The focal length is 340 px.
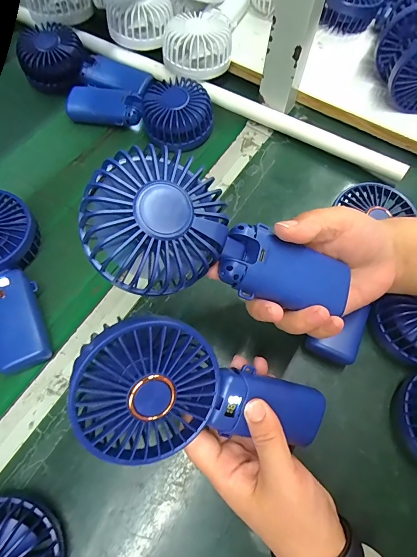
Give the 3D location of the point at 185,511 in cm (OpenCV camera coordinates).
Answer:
(-1.8, 18.5, 26.9)

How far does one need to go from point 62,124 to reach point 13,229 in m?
0.193

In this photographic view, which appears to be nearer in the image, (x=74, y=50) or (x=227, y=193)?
(x=227, y=193)

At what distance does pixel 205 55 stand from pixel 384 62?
8.75 inches

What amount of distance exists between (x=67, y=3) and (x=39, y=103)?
134mm

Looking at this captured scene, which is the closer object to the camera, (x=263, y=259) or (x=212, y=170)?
(x=263, y=259)

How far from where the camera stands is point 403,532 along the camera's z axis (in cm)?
27.0

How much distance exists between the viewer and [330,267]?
0.238 meters

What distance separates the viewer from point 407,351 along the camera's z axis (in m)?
0.305

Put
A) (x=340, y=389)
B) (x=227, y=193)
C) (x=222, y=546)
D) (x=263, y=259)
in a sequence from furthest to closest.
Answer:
(x=227, y=193), (x=340, y=389), (x=222, y=546), (x=263, y=259)

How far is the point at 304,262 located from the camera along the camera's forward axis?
230mm

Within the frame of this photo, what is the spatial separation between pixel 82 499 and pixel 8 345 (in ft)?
0.470

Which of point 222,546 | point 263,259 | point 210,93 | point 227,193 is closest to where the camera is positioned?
point 263,259

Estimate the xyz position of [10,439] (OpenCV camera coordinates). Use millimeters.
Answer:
(-168, 137, 287)

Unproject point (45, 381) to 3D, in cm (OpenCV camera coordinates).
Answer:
(-14.8, 9.4, 30.7)

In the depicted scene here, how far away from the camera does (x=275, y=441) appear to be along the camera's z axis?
0.705 ft

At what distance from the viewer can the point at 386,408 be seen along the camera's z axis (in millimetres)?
309

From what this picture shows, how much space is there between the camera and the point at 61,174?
41.6cm

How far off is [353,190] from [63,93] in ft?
1.309

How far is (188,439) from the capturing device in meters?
0.212

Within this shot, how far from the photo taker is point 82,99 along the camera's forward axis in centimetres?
42.5

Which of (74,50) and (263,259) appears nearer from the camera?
(263,259)

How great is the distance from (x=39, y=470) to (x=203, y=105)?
15.93 inches
